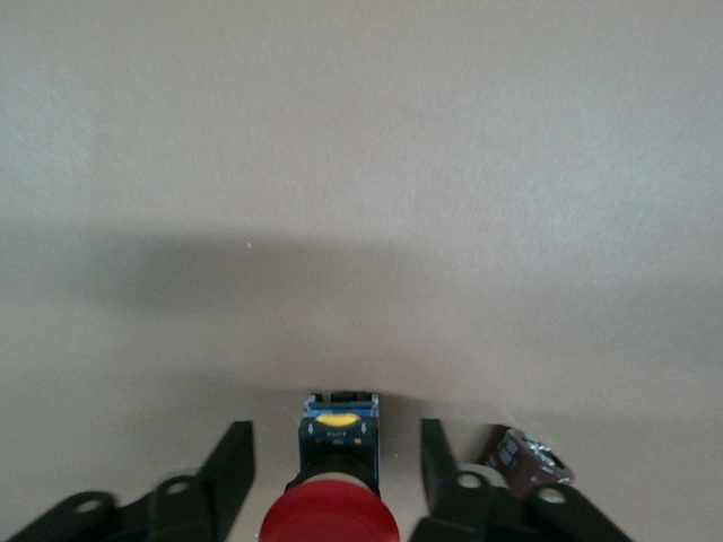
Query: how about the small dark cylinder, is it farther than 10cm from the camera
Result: Yes
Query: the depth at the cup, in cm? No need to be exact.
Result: Not in the image
